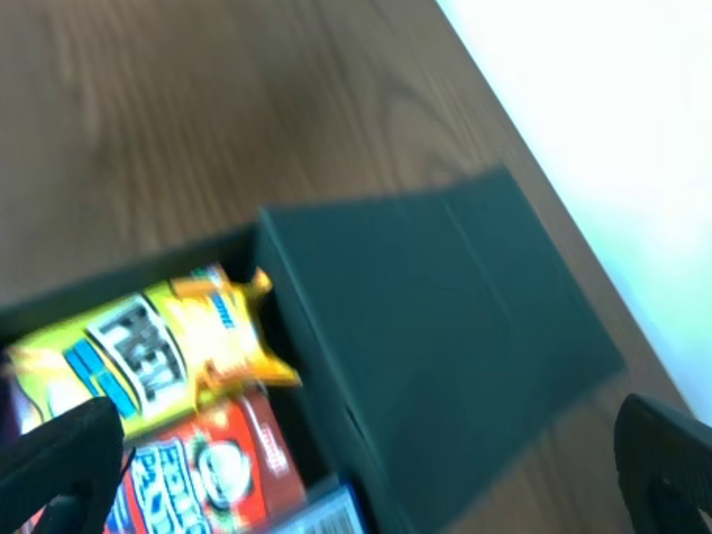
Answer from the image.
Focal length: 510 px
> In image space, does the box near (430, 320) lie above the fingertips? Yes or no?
Yes.
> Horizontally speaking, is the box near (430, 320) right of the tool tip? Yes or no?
Yes
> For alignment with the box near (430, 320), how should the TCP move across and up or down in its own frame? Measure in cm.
The alignment correction needed for the box near (430, 320) in the end effector's frame is 4 cm right and 11 cm down.
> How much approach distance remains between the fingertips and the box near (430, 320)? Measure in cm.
The gripper's remaining advance to be level with the box near (430, 320) is 22 cm.
